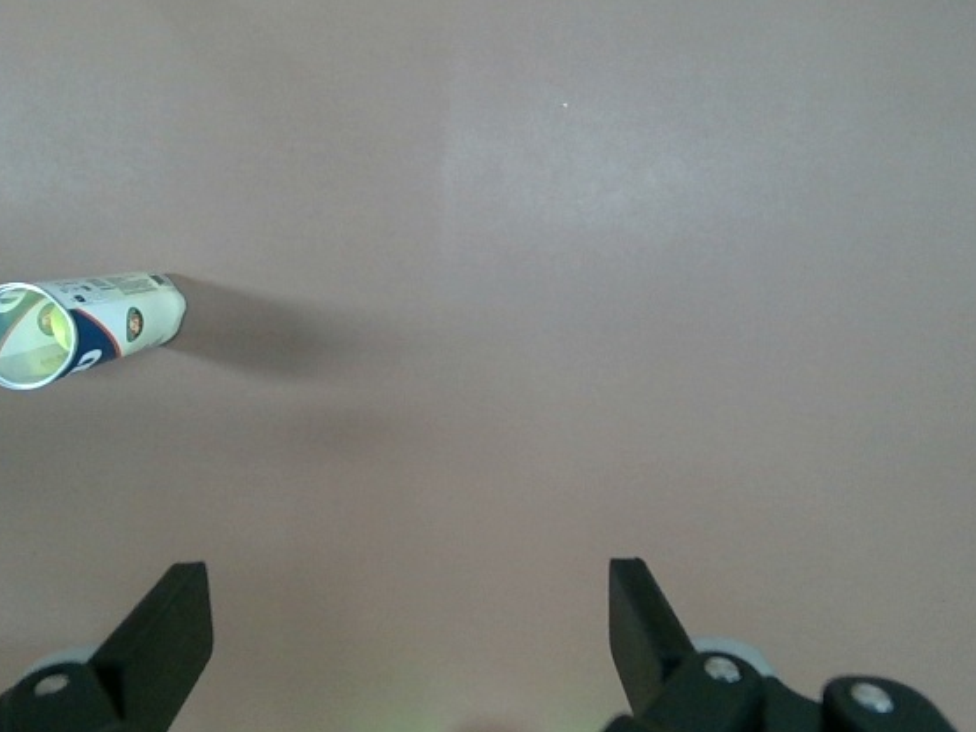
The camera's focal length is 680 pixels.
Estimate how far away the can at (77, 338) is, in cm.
52.6
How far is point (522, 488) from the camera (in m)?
0.691
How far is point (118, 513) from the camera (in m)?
0.704
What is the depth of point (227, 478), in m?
0.695
